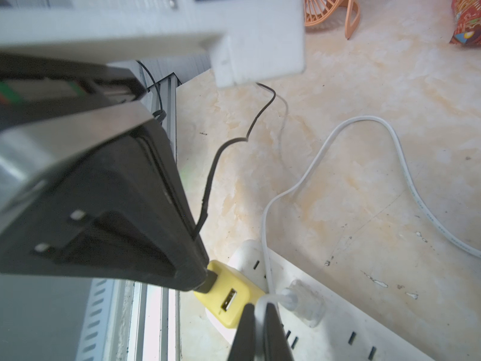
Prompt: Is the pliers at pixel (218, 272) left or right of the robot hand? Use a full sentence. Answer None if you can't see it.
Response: None

Prompt: Point to a power strip, then give the depth in centimetres. Answer None if you can't see it.
Response: (343, 312), 14.7 cm

